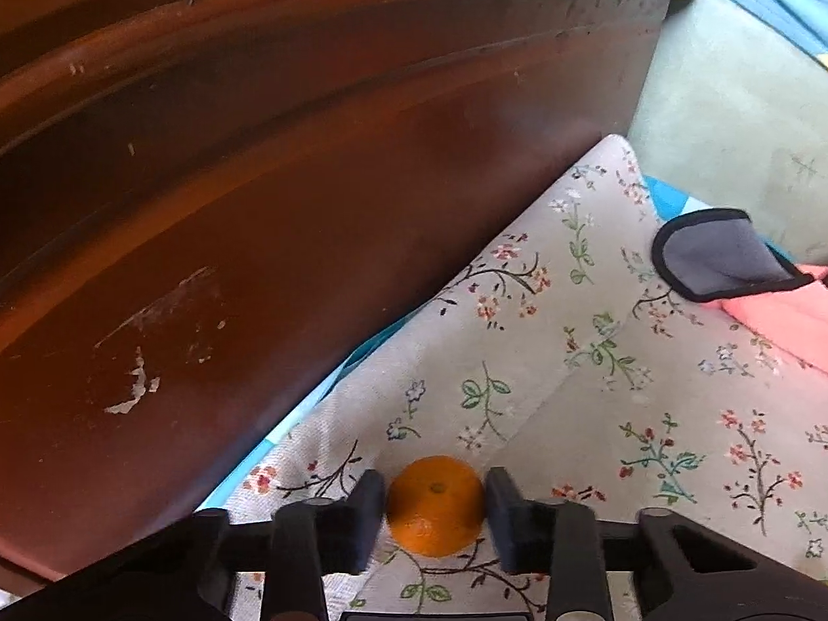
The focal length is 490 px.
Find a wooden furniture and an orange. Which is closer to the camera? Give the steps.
Wooden furniture: at (202, 147), depth ≈ 7.9 cm
Orange: at (435, 503), depth ≈ 14.7 cm
Compare the depths: 7.9 < 14.7
Answer: wooden furniture
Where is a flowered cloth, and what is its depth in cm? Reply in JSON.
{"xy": [556, 363], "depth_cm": 21.2}
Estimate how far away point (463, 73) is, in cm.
12.9
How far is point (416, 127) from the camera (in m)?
0.129
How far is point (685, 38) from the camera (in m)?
0.275
